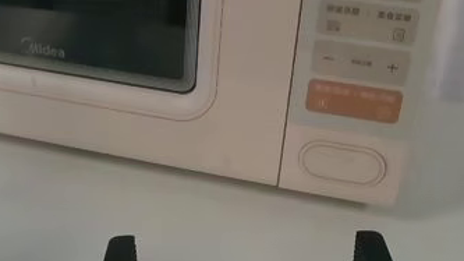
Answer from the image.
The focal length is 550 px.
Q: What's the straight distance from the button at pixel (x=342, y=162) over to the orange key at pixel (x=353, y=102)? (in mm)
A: Approximately 45 millimetres.
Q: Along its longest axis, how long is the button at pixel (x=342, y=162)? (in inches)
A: I'd guess 2.2 inches.
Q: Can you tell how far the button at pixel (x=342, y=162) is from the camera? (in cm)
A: Maybe 36.3 centimetres.
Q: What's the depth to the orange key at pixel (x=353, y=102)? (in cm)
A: Looks like 34.6 centimetres.
